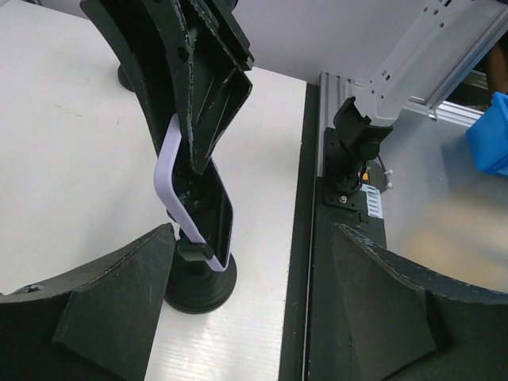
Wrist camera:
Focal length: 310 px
Taken left-right from the claw, the black strip seen at (295, 315) is located 0.058 metres right.
The black strip seen at (295, 315) lies ahead of the gripper tips, along the gripper axis, by 0.067 metres.
